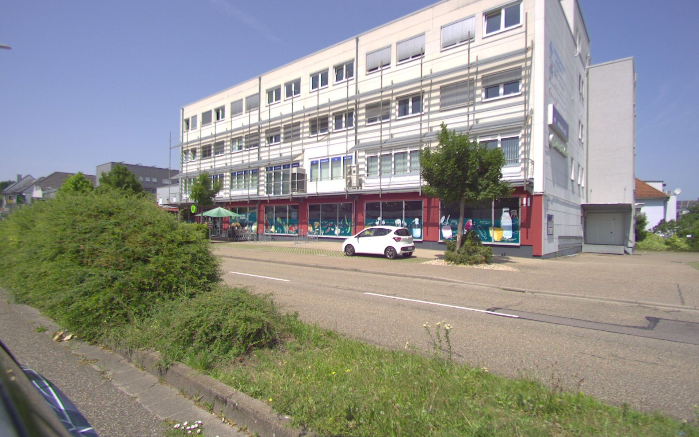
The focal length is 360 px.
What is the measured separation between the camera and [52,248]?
17.6 ft

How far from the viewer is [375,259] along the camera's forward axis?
1693 centimetres

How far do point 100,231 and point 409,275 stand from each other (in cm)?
891

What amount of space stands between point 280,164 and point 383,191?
11579 mm

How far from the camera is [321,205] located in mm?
27021

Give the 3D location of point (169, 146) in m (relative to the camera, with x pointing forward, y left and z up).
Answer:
(40.22, 19.29, 7.61)

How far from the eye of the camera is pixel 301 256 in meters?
18.3

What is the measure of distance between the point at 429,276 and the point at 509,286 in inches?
94.6

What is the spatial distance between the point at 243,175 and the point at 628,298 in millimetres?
30157

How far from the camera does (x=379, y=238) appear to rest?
16948 millimetres

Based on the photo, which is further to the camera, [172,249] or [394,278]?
[394,278]

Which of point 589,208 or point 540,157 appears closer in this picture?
point 540,157

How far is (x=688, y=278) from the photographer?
11.7 m

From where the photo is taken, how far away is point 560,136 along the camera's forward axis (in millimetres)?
20962

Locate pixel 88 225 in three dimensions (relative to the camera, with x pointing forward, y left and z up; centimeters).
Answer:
(547, 385, -13)

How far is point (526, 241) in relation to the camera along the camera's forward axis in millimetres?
17908

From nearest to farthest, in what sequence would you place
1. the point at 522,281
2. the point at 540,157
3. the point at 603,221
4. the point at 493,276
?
the point at 522,281, the point at 493,276, the point at 540,157, the point at 603,221

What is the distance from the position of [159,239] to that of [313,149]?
75.1ft

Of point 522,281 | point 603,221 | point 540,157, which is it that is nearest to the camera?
point 522,281

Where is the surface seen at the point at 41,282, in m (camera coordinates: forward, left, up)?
(5.74, 4.79, -1.01)

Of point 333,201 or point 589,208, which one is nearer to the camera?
point 333,201

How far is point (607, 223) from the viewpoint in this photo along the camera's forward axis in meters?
28.6

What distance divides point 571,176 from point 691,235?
31.2 m
